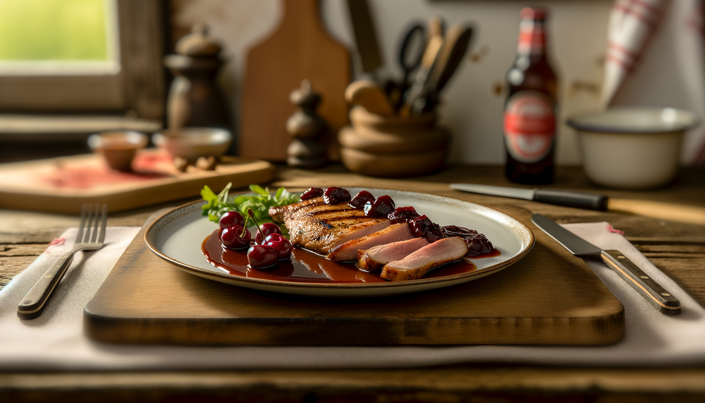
The beer bottle — how wide is it in reality? Use a full sentence.

The beer bottle measures 6.6 centimetres across.

What's the depth of the beer bottle in this frame? Use a full sentence.

Measured from the camera, the beer bottle is 100.2 centimetres away.

Checking: how far is the chef's knife at 539,195 from the beer bottle at 531,106? Use a full sentence.

The segment joining the chef's knife at 539,195 and the beer bottle at 531,106 has a length of 13.1 centimetres.

How long is the beer bottle please? Use a full sentence.

The overall length of the beer bottle works out to 22.7 centimetres.

